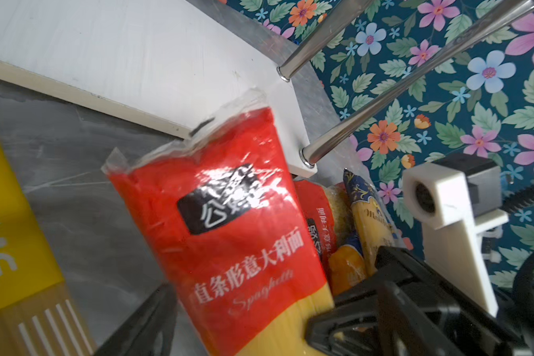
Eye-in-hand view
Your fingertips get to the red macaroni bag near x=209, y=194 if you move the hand 3 centimetres to the left, 2 centimetres up and 3 centimetres forward.
